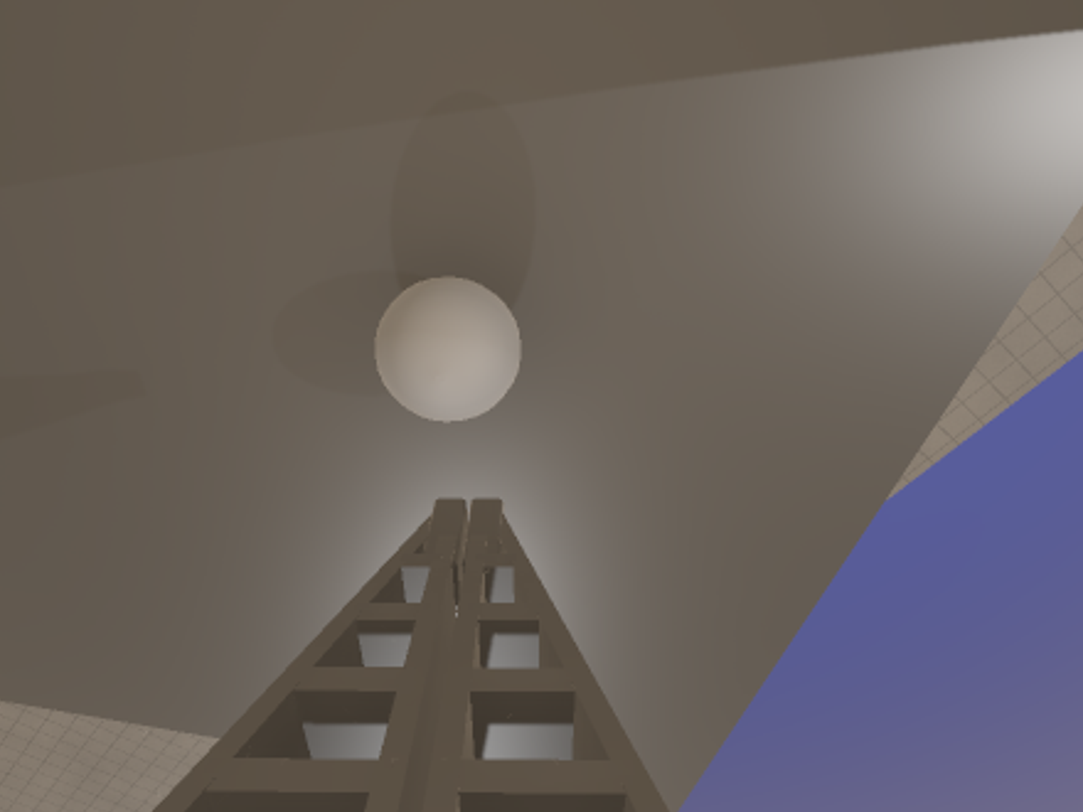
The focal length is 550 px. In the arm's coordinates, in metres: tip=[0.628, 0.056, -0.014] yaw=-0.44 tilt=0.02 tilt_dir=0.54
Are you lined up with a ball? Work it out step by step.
Ball: at (449, 348)
Going straight down, the gripper lands at: (485, 387)
Error right in the picture ≈ -0.009 m
Error up in the picture ≈ 0.012 m
Picture right, in the arm's axes = (cos(yaw), sin(yaw)) = (cos(-0.44), sin(-0.44)) = (0.905, -0.426)
Picture up, in the arm's axes = (-sin(yaw), cos(yaw)) = (0.426, 0.905)
Move = error right · picture right + error up · picture up = -0.009 · (0.905, -0.426) + 0.012 · (0.426, 0.905) = (-0.003, 0.015) m
New position = tip + move = (0.628, 0.056) + (-0.003, 0.015) = (0.625, 0.071) m
Length of the move = √((-0.003)² + 0.015²) = 0.015 m
Lined up (within 0.02 m)? 0.015 < 0.02, so yes
